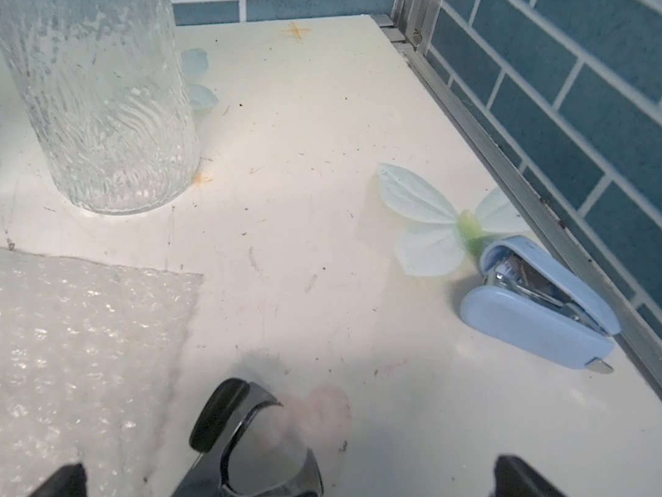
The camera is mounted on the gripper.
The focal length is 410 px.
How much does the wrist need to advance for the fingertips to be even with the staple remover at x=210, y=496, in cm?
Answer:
2.8
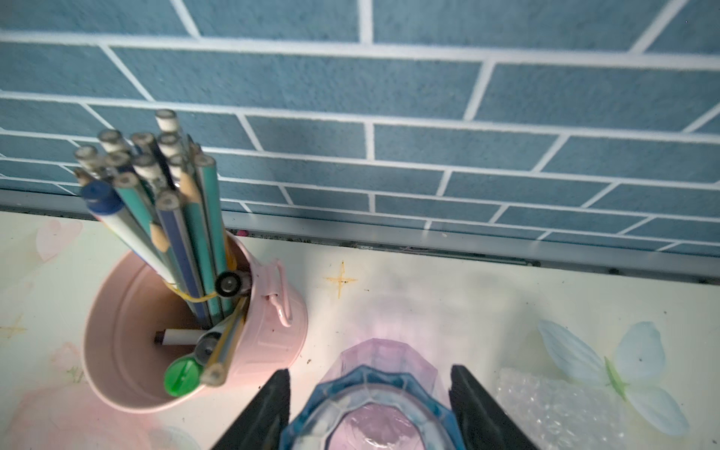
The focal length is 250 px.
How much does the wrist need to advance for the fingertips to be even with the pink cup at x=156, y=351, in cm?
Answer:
5.4
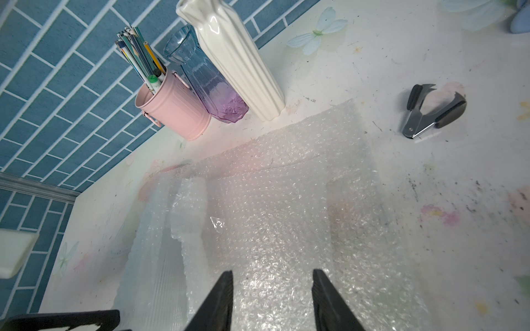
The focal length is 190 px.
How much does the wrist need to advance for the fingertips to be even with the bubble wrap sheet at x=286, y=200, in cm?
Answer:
15.0
